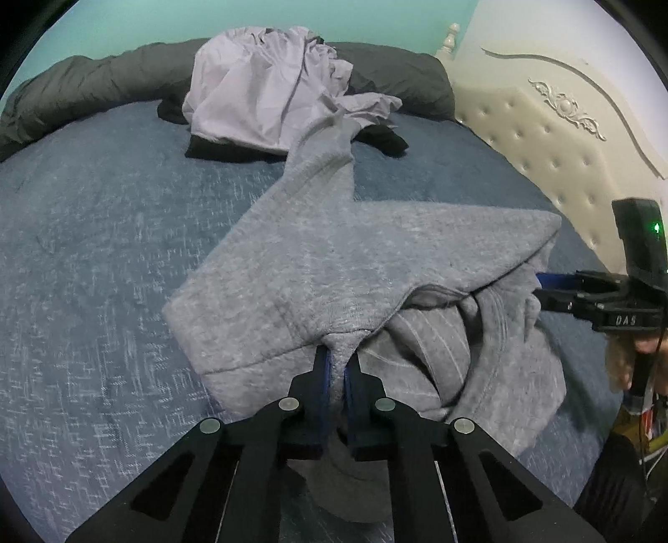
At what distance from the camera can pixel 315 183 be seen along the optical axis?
0.30m

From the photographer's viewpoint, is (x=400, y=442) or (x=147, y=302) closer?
(x=400, y=442)

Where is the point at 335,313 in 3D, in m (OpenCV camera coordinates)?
(0.001, 0.015, 0.138)

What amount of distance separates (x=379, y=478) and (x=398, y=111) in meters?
1.02

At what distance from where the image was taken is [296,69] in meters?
0.39

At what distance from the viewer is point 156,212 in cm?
23.0

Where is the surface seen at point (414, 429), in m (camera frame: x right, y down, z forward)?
(0.024, 0.042, 0.065)

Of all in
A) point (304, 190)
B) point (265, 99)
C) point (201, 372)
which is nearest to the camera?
point (201, 372)

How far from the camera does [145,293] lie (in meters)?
0.17

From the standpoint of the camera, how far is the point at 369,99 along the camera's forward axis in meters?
0.53

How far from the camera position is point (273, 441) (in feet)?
0.20

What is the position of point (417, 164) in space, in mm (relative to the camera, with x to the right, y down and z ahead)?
(184, -264, 498)

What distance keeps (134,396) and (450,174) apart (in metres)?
0.67

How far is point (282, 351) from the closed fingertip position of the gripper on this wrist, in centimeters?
2.8

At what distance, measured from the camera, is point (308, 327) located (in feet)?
0.45

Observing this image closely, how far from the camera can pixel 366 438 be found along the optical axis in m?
0.07

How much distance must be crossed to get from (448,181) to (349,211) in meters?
0.40

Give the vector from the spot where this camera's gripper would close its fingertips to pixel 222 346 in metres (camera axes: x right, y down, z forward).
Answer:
(-0.064, 0.001, 0.008)

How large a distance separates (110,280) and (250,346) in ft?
0.53

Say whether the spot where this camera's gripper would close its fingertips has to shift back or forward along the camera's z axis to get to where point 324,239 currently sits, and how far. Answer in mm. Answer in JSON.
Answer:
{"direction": "forward", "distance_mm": 61}

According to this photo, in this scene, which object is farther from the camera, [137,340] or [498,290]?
[498,290]

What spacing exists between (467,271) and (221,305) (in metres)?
0.17

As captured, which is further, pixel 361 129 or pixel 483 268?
pixel 361 129

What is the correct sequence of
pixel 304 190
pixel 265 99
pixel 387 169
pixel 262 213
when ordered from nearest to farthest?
pixel 262 213 < pixel 304 190 < pixel 265 99 < pixel 387 169

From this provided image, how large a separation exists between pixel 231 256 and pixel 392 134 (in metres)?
0.49

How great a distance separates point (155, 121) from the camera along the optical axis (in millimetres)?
369

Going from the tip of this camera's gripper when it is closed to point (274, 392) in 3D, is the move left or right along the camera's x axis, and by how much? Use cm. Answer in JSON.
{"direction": "left", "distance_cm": 3.1}
